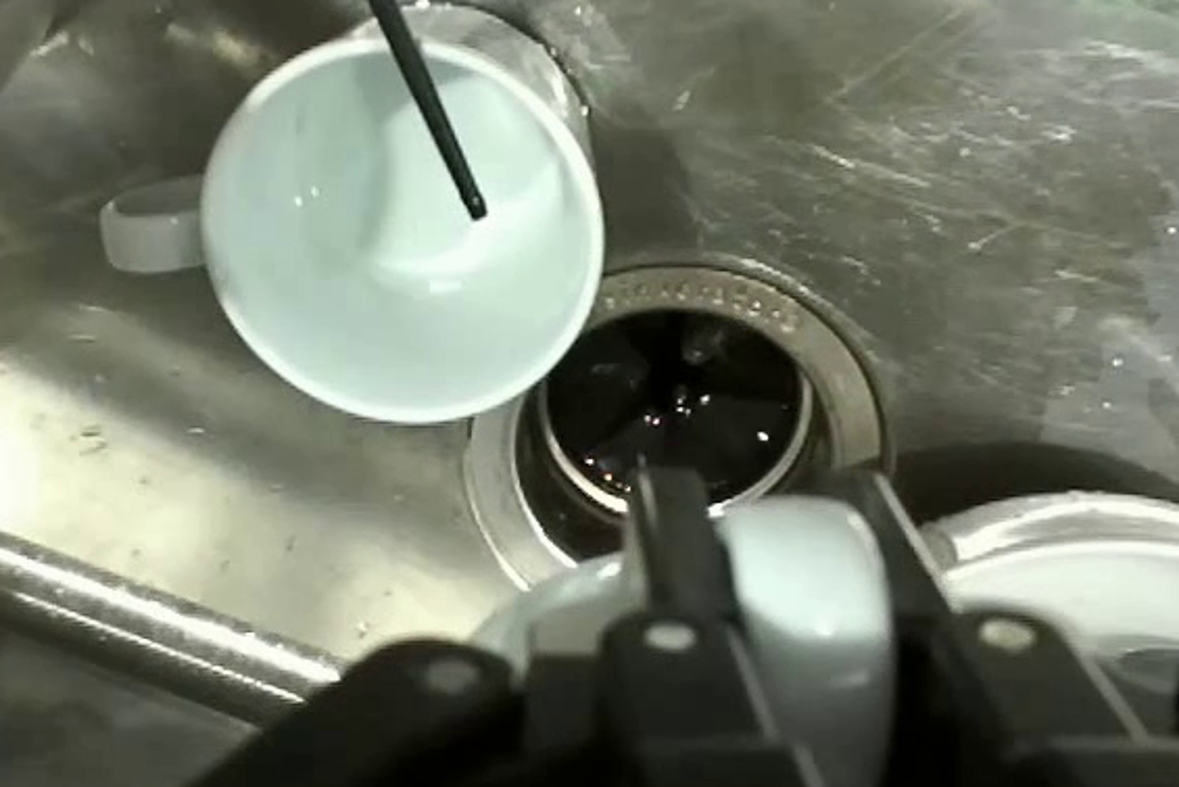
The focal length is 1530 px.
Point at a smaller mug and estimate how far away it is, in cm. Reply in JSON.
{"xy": [410, 307], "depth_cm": 34.8}
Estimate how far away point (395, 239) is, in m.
0.346
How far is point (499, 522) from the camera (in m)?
0.439
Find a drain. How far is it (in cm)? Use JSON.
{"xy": [706, 380], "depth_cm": 44.1}
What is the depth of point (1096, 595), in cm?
37.2
